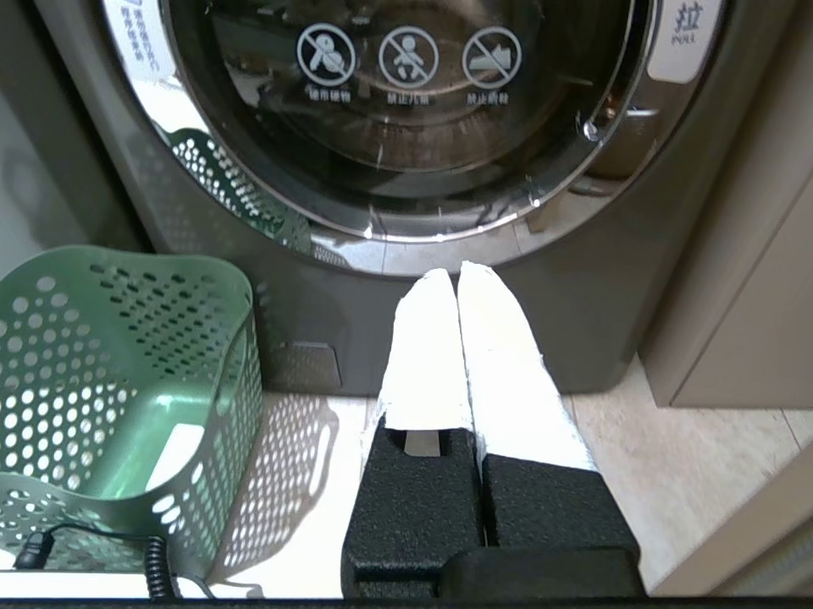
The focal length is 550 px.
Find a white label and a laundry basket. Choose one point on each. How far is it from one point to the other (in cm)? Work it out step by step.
White label: at (142, 41), depth: about 47.4 cm
Laundry basket: at (101, 366), depth: about 79.1 cm
Offset across the image: about 38.4 cm
Depth offset = 79.1 - 47.4 = 31.7 cm
Straight-line distance = sqrt(offset across the image^2 + depth offset^2) = sqrt(38.4^2 + 31.7^2) = 49.8 cm
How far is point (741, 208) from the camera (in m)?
0.63
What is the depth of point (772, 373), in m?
0.80
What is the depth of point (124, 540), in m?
0.56
